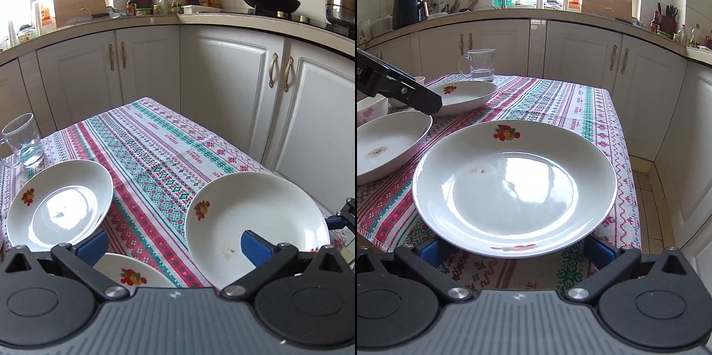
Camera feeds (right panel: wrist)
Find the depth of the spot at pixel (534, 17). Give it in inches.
Roughly 30.6 in.
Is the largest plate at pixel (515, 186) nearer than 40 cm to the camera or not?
yes
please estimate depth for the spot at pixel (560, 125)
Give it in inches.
Its depth is about 12.7 in.
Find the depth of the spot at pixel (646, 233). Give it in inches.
The depth is 33.2 in.
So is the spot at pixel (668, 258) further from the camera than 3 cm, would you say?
yes
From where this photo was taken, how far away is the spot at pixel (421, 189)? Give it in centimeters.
15.1 cm from the camera.
